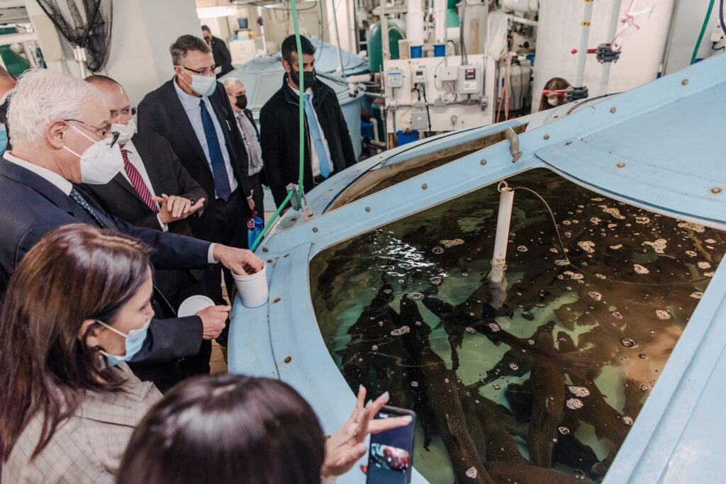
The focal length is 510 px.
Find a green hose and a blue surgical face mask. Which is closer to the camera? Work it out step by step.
Green hose: at (271, 220), depth ≈ 198.4 cm
Blue surgical face mask: at (130, 342), depth ≈ 105.1 cm
Compare the depths: 105.1 < 198.4
Closer to the camera: blue surgical face mask
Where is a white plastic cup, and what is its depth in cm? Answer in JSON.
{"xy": [252, 288], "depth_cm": 144.8}
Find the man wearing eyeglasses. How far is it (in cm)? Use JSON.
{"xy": [154, 209], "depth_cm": 184.8}
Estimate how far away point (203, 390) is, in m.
0.752
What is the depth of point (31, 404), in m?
0.907
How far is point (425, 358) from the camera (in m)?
1.648
